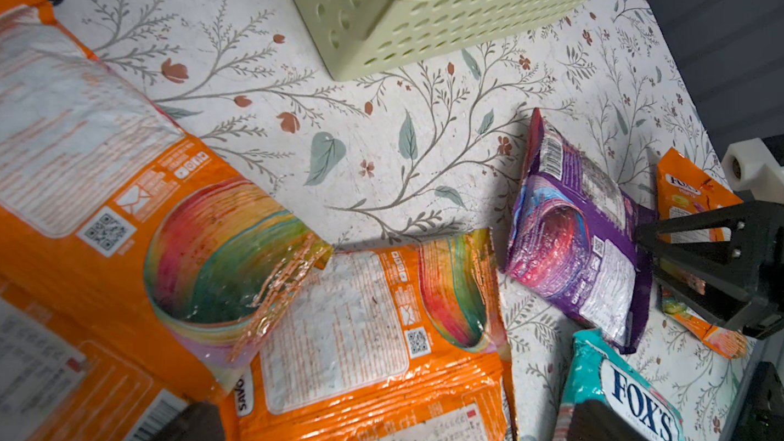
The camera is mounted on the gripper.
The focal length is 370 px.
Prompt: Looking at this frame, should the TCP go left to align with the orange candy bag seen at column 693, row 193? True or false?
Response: False.

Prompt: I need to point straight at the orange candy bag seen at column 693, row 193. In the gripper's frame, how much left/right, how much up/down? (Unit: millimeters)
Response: 320 mm right / 73 mm down.

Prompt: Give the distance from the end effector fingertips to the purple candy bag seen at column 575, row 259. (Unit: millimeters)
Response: 200 mm.

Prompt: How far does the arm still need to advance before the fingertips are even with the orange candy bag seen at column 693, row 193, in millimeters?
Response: 292 mm.

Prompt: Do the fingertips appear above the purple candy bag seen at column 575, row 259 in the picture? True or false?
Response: False.

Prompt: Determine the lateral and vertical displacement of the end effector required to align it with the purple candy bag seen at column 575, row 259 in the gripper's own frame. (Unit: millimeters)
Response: 125 mm right / 53 mm down.

